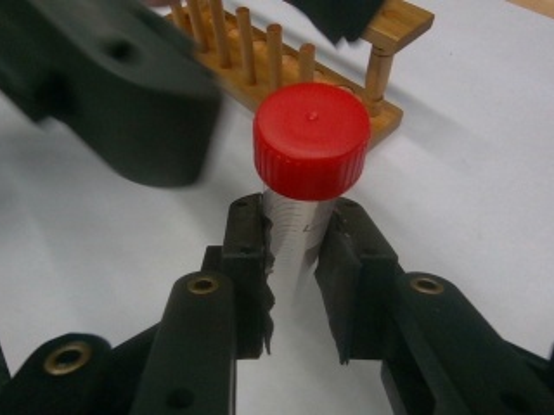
farther from camera: the spot at (307,256) than the spot at (64,239)? Answer yes or no.
No
Say how far the tube at pixel (302,185) is from the spot at (322,344).
Around 15.5 cm
As seen in the photo, which lies farther from the camera: the spot at (547,180) or the spot at (322,344)?
The spot at (547,180)
Which has the larger distance to the camera, the spot at (516,21) or the spot at (447,370)?
The spot at (516,21)
what is distance of the tube at pixel (302,185) to the camera
Around 6.3 cm
